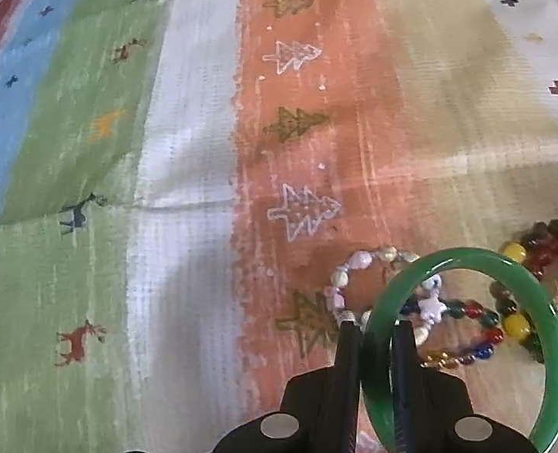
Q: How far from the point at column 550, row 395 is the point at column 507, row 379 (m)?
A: Taking depth into account, the point at column 507, row 379 and the point at column 550, row 395 are 0.101 metres apart.
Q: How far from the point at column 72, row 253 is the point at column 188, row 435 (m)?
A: Taking depth into account, the point at column 188, row 435 and the point at column 72, row 253 are 0.135 metres apart.
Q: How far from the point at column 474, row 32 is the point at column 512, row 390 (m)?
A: Taking depth into account, the point at column 512, row 390 and the point at column 474, row 32 are 0.267 metres apart.
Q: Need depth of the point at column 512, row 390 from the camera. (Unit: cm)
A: The estimated depth of the point at column 512, row 390 from the camera is 20.5 centimetres.
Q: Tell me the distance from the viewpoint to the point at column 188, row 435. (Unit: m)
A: The point at column 188, row 435 appears at a camera distance of 0.217 metres.
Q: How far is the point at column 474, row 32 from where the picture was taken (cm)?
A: The estimated depth of the point at column 474, row 32 from the camera is 32.4 centimetres.
